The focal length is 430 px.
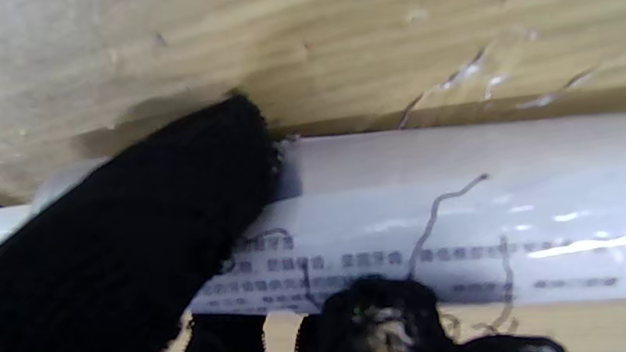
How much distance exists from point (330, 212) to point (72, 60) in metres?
0.061

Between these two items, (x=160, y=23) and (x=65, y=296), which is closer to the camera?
(x=65, y=296)

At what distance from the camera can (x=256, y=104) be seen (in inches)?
3.59

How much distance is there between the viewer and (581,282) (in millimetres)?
79

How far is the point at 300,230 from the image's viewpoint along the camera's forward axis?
8.6 cm

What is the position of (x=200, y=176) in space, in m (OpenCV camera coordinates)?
(-0.019, 0.000, 0.074)

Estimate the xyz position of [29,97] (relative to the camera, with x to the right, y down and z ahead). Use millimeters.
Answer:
(-64, -18, 99)

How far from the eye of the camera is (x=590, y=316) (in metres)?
0.157

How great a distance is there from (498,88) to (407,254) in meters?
0.036

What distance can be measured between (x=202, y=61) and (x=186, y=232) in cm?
3.6

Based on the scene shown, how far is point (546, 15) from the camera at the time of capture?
0.233 ft

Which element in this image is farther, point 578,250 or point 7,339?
point 578,250

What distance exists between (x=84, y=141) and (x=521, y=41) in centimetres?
10.0

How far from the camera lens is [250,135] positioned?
0.086 metres

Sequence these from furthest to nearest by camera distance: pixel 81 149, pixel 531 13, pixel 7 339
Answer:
pixel 81 149, pixel 531 13, pixel 7 339

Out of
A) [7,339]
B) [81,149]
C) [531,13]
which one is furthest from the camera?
[81,149]

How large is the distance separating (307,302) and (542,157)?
0.055m

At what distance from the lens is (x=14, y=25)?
0.085 meters

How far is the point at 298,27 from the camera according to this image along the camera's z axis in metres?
0.078

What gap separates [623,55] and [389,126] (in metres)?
0.042

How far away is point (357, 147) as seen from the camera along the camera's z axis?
89mm

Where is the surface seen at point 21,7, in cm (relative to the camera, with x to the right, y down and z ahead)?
(-5.3, -3.1, 8.1)

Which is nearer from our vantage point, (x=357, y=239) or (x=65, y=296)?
(x=65, y=296)
